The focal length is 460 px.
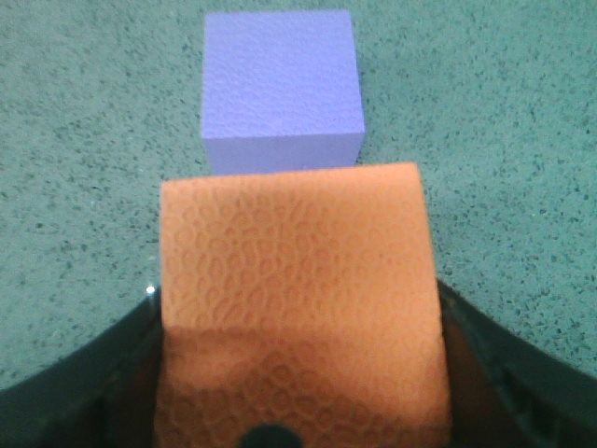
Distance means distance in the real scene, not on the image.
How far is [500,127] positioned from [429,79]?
0.04m

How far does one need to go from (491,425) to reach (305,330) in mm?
36

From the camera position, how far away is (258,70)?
0.571 feet

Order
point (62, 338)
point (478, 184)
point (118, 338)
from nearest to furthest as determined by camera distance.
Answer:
point (118, 338), point (62, 338), point (478, 184)

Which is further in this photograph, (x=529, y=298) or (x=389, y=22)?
(x=389, y=22)

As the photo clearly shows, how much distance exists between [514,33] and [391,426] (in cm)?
24.7

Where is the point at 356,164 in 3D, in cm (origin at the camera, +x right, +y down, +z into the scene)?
(2.8, -1.9, 22.5)

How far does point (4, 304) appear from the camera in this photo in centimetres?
19.5

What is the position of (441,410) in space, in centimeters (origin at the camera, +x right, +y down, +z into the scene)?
(2.8, 4.0, 9.0)

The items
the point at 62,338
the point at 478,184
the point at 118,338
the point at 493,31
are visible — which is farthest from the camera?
the point at 493,31

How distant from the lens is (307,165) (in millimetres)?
185

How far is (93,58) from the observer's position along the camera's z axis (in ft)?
0.81

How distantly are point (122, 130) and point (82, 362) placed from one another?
175mm

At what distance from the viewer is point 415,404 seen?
0.293 ft

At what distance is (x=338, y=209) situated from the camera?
96 mm

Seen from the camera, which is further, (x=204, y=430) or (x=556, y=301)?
(x=556, y=301)

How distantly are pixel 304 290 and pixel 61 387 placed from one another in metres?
0.04

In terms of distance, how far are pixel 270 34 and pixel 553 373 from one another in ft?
0.50

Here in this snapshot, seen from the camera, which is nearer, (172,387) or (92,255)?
(172,387)

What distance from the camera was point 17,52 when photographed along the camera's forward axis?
9.73 inches

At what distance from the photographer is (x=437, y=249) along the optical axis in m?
0.21

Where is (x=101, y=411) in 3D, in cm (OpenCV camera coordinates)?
(-3.0, 3.1, 6.9)

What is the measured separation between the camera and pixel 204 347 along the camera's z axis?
0.292 ft
